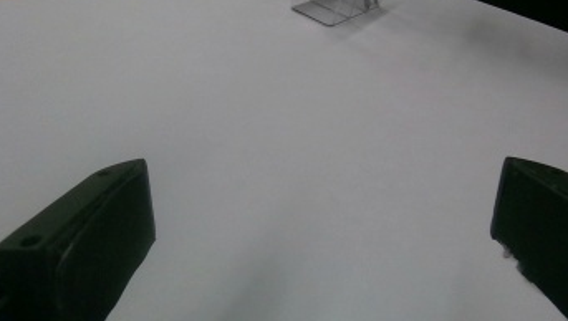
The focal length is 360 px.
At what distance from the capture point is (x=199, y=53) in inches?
12.14

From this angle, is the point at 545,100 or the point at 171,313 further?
the point at 545,100

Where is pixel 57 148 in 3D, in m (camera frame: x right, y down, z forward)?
(-0.131, -0.007, 0.207)

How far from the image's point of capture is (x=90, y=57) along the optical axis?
0.276 m

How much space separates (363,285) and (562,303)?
11.0 cm

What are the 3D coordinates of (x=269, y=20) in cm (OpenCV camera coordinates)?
(-1.6, -15.0, 38.0)

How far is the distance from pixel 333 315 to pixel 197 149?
0.406 ft

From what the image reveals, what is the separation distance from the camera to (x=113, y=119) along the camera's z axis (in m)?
0.231

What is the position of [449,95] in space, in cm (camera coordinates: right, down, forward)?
(15.4, -6.1, 33.1)

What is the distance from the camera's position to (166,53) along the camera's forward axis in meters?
0.299

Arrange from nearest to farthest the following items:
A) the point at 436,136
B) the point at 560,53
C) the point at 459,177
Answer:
the point at 459,177
the point at 436,136
the point at 560,53

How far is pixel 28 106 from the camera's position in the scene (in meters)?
0.226

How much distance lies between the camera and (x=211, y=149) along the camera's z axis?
0.743ft

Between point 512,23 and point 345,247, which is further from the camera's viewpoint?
point 512,23

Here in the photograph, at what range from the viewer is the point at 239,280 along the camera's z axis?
16.9cm

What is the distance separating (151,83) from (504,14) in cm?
53.6

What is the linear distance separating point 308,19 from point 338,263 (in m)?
0.304

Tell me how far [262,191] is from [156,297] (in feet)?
0.260

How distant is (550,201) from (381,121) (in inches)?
8.32

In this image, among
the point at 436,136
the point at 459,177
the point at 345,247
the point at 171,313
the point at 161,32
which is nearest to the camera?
the point at 171,313

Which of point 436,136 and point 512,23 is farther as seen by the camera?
point 512,23

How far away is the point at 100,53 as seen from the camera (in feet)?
0.925

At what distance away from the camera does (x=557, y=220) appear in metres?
0.074
